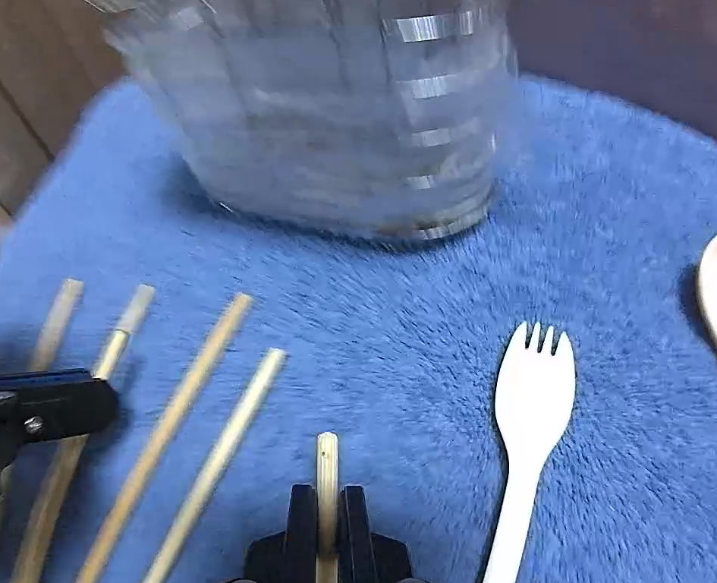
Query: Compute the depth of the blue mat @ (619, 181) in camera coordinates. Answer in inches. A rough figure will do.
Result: 8 inches.
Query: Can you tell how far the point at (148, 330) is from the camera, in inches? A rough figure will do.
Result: 7 inches.
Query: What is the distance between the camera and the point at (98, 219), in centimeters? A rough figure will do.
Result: 23 centimeters.
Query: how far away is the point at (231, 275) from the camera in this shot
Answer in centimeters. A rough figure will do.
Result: 19 centimeters.
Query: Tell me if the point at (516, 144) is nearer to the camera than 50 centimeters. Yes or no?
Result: Yes.
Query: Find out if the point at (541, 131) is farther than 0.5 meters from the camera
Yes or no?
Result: No.
